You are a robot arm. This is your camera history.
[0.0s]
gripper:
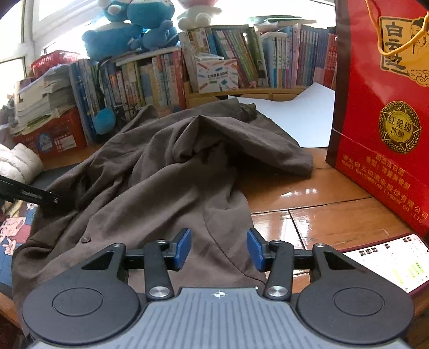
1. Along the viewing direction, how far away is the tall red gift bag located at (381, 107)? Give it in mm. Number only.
200
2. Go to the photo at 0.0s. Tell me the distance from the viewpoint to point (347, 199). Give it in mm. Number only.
267
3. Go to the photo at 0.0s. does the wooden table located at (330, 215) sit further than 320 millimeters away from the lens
no
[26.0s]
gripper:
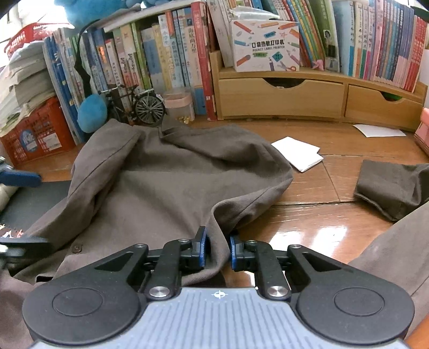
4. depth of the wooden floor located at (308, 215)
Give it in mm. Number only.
191
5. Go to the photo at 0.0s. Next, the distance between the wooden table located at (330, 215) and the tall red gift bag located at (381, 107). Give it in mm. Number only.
177
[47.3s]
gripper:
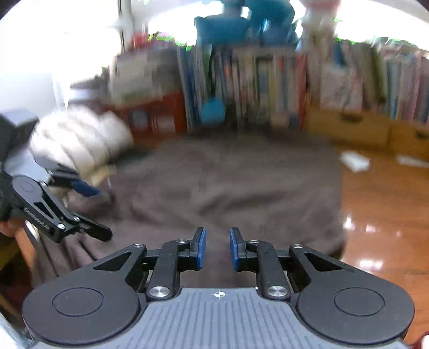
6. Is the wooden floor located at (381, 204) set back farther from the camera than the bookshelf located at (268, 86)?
no
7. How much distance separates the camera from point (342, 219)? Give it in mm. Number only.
230
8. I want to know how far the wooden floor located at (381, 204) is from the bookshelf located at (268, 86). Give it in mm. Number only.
432
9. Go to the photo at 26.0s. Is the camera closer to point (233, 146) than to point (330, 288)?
no
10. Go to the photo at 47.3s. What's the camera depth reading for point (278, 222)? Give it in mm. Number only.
226
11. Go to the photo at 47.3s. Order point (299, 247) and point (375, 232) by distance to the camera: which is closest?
point (299, 247)
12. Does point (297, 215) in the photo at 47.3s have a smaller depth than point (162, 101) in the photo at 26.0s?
yes
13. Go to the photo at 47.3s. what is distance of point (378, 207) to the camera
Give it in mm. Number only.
236
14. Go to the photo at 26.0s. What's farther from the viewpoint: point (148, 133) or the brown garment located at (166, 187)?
point (148, 133)
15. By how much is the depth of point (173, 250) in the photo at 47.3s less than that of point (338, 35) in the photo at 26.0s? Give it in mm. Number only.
177
